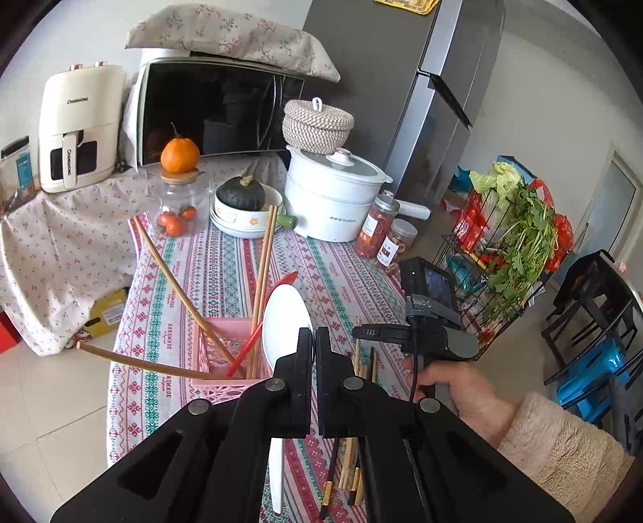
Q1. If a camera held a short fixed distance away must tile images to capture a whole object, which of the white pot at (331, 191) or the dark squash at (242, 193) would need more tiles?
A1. the white pot

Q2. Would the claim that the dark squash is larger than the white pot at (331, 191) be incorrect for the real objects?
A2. yes

